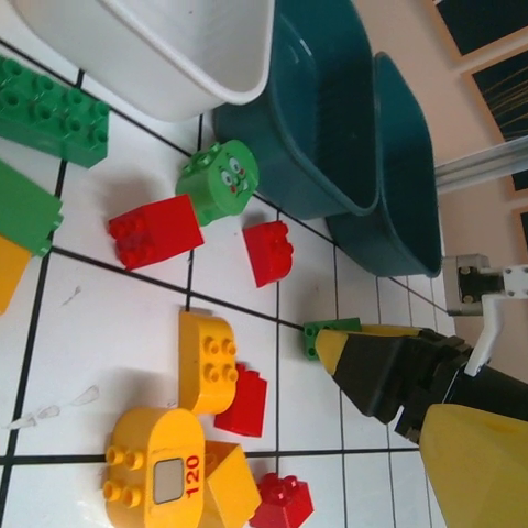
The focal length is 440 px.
Should the operator aim the camera further left or right to push the white bin at pixel (177, 57) out of the frame sooner?

Right.

To place a caption next to the long green brick at pixel (23, 107) inside the gap between the long green brick at pixel (23, 107) and the gripper, should it sit to the left or right of the long green brick at pixel (23, 107)?

Right.

